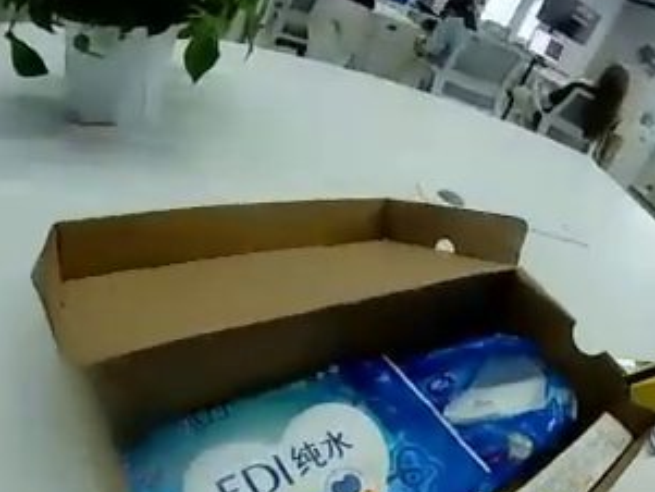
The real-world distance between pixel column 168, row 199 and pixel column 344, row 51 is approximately 2549 millimetres.
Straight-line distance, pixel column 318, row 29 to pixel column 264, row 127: 2359 millimetres.
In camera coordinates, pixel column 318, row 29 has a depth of 2659 millimetres.
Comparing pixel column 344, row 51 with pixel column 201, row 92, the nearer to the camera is pixel column 201, row 92.
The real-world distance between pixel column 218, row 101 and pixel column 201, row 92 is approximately 41 millimetres.
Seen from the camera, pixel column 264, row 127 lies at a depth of 620 millimetres.
